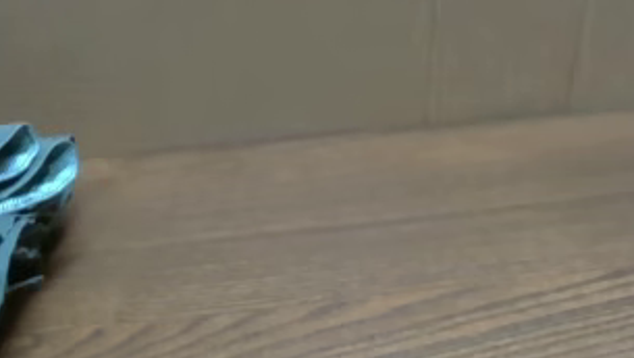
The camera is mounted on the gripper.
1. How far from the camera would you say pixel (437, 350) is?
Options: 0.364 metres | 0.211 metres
0.364 metres
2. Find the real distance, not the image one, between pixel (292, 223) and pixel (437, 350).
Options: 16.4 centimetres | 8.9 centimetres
16.4 centimetres
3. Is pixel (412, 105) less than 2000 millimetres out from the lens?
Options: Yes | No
Yes
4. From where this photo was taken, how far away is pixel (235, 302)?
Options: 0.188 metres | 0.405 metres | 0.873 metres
0.405 metres
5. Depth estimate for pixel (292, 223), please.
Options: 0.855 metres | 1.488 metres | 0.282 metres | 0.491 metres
0.491 metres
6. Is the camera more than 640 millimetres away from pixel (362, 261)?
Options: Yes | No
No
